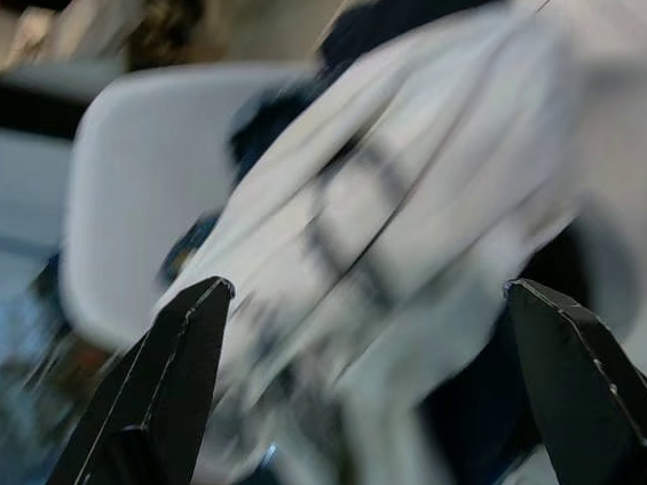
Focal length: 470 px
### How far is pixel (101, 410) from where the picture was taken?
71 millimeters

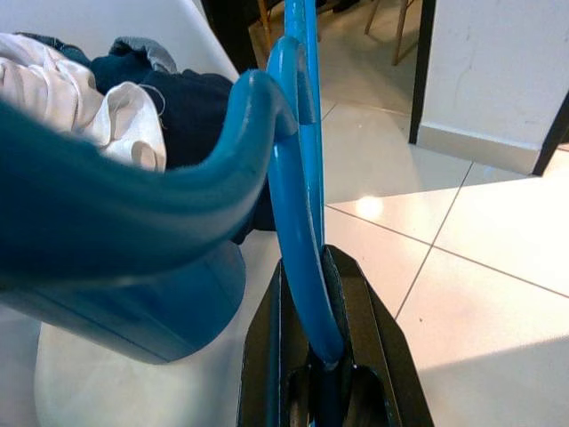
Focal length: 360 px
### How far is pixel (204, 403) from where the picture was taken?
455 millimeters

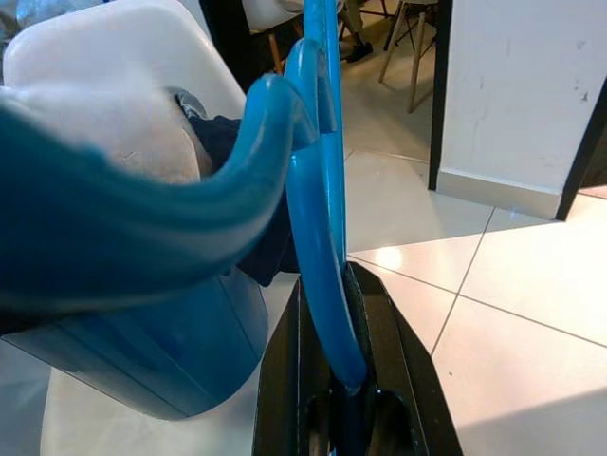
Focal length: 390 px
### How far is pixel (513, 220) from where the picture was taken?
1056 millimeters

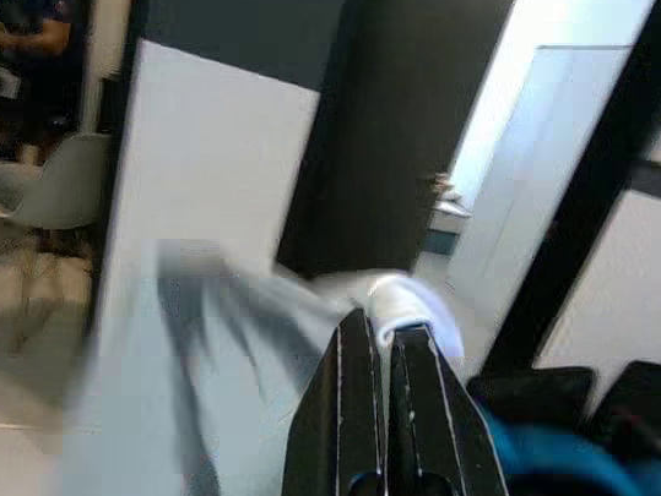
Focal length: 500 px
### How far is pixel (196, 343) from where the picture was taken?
144 millimeters

